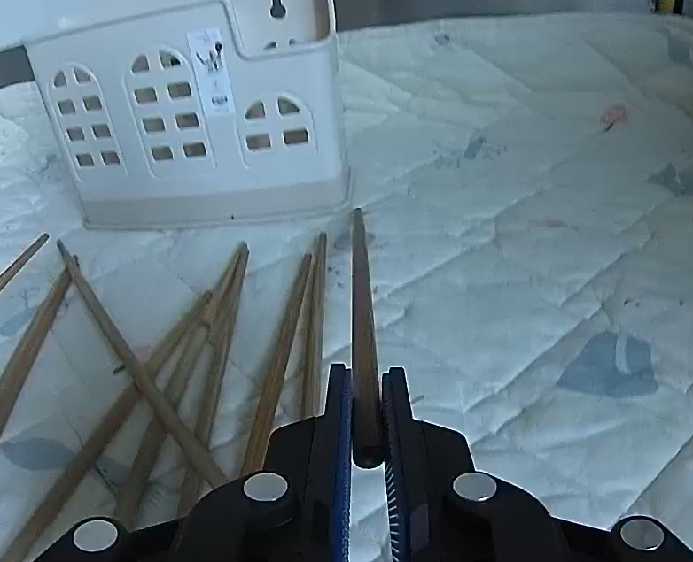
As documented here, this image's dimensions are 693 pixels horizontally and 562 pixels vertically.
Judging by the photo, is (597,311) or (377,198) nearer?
(597,311)

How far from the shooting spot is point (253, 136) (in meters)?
0.305

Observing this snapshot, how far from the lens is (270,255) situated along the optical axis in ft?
1.012

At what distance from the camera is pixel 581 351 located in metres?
0.224

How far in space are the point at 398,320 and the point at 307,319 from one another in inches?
1.70

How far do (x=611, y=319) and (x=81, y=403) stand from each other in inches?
9.99

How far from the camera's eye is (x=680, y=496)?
162mm

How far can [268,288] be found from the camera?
28.5 cm

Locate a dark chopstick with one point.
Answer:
(363, 318)

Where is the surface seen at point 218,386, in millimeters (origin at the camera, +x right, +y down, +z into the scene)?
(-56, 47, 233)

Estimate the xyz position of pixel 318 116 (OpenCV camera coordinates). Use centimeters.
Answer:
(-1.6, -9.3, 30.0)

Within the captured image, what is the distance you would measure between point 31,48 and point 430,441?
0.324 m

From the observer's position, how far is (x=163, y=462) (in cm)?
20.5

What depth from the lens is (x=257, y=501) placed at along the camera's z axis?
0.078 metres

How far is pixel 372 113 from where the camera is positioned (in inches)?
16.96

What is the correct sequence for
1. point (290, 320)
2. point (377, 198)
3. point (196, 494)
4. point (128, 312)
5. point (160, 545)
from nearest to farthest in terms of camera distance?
point (160, 545) → point (196, 494) → point (290, 320) → point (128, 312) → point (377, 198)

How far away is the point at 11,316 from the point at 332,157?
0.222 meters

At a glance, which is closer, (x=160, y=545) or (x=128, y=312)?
(x=160, y=545)

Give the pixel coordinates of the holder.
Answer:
[183,114]
